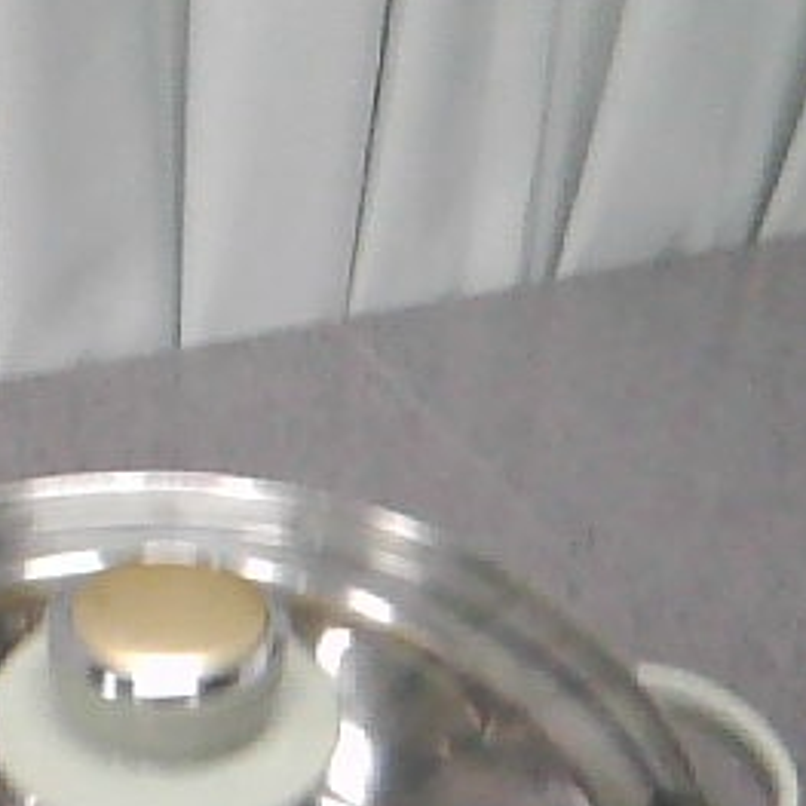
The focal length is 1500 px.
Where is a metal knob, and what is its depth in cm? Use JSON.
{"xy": [167, 654], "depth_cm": 27.2}
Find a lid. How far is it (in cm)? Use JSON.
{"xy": [246, 801], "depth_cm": 28.1}
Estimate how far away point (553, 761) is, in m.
0.348
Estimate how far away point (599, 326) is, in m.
0.771
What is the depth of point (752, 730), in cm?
36.6
